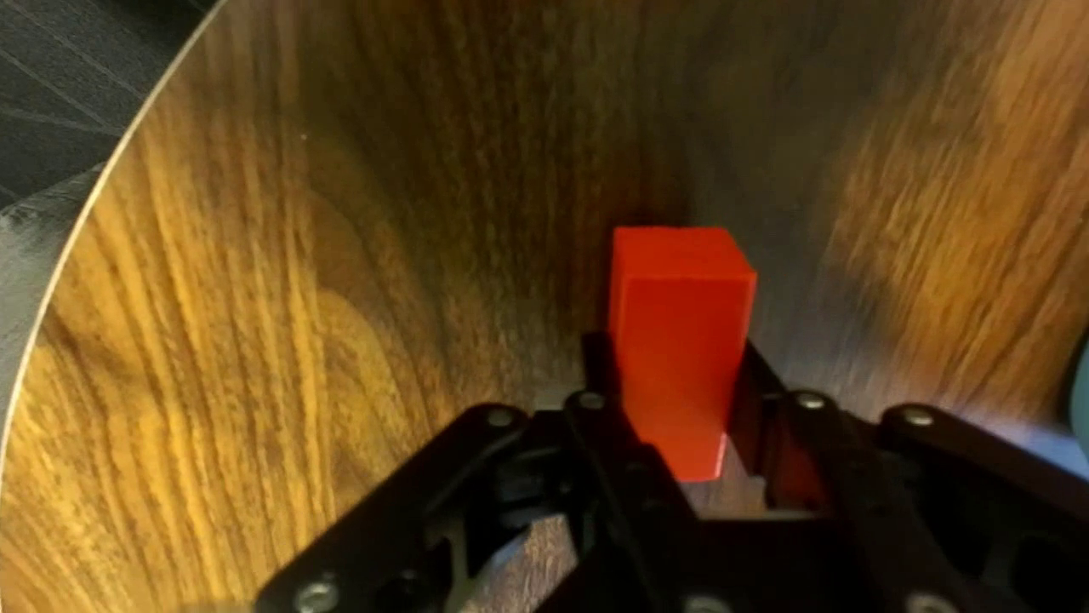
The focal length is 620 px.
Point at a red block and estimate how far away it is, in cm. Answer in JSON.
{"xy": [682, 318], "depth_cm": 14.0}
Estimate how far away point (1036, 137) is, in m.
0.173
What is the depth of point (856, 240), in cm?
18.0
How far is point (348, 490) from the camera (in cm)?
19.4
